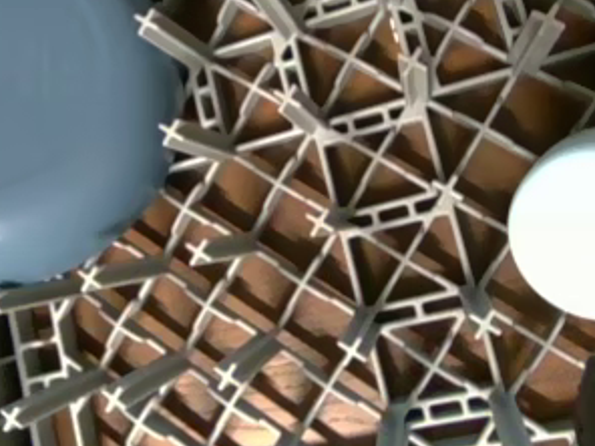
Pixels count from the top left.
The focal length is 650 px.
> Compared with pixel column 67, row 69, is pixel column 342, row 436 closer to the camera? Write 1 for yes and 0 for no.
0
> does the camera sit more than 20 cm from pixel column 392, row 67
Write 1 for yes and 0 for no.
1
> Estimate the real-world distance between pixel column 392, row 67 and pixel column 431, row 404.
17 cm.
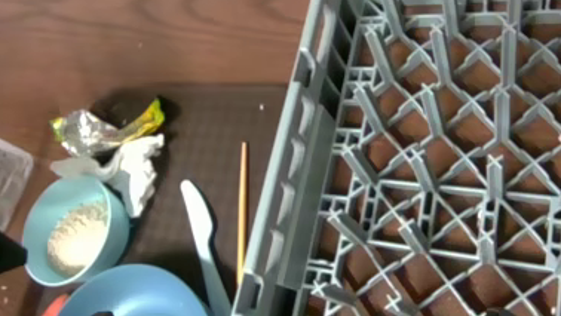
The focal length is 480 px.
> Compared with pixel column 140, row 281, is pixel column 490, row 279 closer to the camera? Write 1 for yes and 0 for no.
1
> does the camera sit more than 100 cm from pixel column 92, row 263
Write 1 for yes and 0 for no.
0
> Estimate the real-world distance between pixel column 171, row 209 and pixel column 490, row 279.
32 cm.
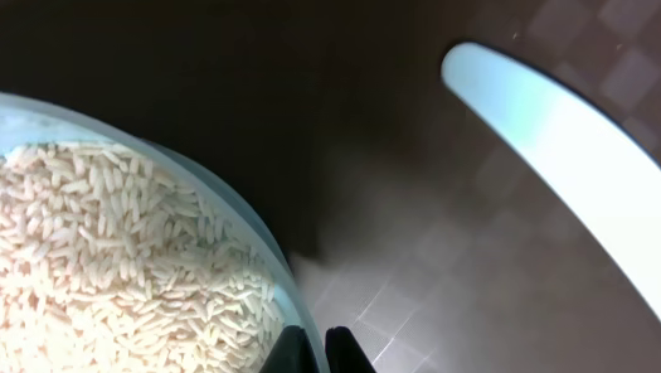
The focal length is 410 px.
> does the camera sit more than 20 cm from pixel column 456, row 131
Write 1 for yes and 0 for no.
0
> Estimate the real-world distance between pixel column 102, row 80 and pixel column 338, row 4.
6 cm.
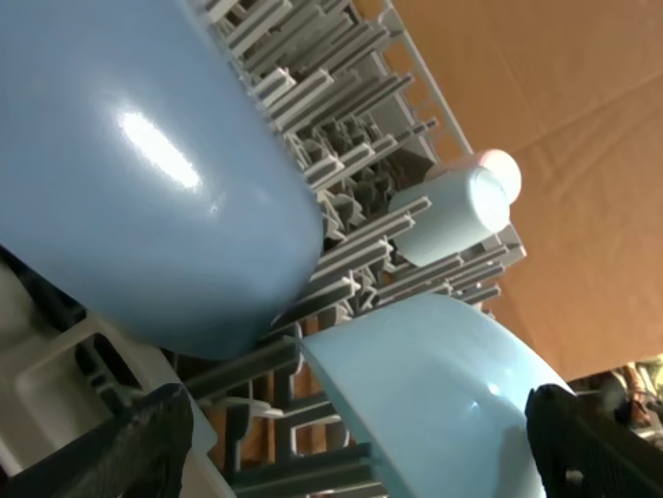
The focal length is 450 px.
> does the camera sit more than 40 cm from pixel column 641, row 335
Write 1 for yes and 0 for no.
1
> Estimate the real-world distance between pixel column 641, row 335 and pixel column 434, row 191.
57 cm.
